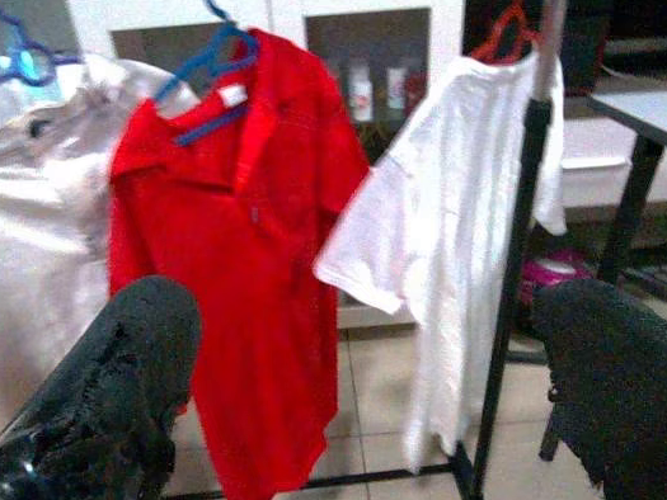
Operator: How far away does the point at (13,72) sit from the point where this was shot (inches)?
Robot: ~18.9in.
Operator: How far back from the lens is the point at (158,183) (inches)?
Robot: ~18.6in.
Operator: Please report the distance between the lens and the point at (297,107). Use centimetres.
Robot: ~58.4cm.
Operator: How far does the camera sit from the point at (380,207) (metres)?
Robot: ~0.607m.
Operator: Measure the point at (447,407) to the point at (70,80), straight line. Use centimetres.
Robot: ~68.6cm.
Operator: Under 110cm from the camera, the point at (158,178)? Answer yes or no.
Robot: Yes.
